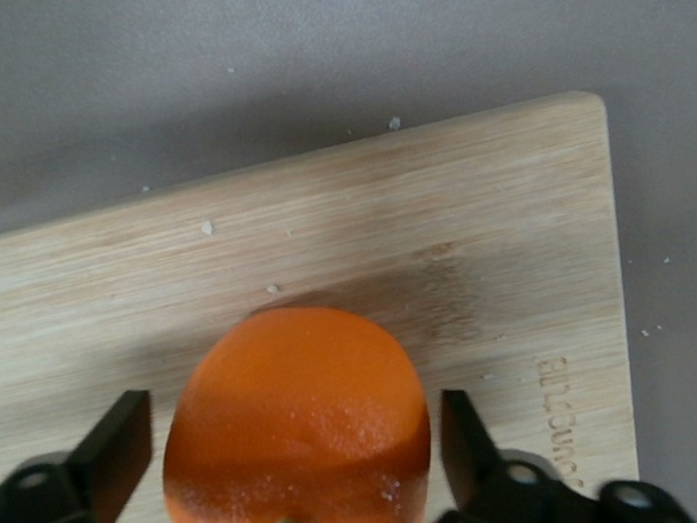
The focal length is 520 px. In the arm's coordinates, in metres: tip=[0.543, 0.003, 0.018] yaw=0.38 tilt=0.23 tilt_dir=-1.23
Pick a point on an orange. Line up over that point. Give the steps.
Orange: at (299, 411)
Spot straight below the gripper: (301, 358)
Gap right in the image: about 0.004 m
Gap up in the image: about 0.028 m (as if seen from straight overhead; perspective puts the point's pixel below the landing spot)
Image right, in the arm's axes = (cos(yaw), sin(yaw)) = (cos(0.38), sin(0.38)) = (0.929, 0.371)
Image up, in the arm's axes = (-sin(yaw), cos(yaw)) = (-0.371, 0.929)
Move = gap right * image right + gap up * image up = 0.004 * (0.929, 0.371) + 0.028 * (-0.371, 0.929) = (-0.007, 0.027) m
Goal = tip + move = (0.543, 0.003) + (-0.007, 0.027) = (0.536, 0.030) m
Length of the move = sqrt((-0.007)^2 + 0.027^2) = 0.028 m
Lined up to begin with (within 0.02 m)? 0.028 >= 0.02, so no
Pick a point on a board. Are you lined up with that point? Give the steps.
Board: at (431, 242)
Spot straight below the gripper: (301, 358)
Gap right in the image: about 0.043 m
Gap up in the image: about 0.048 m
Image right, in the arm's axes = (cos(yaw), sin(yaw)) = (cos(0.38), sin(0.38)) = (0.929, 0.371)
Image up, in the arm's axes = (-sin(yaw), cos(yaw)) = (-0.371, 0.929)
Move = gap right * image right + gap up * image up = 0.043 * (0.929, 0.371) + 0.048 * (-0.371, 0.929) = (0.022, 0.061) m
Goal = tip + move = (0.543, 0.003) + (0.022, 0.061) = (0.565, 0.064) m
Length of the move = sqrt(0.022^2 + 0.061^2) = 0.065 m
Lined up (within 0.02 m)? 0.065 >= 0.02, so no
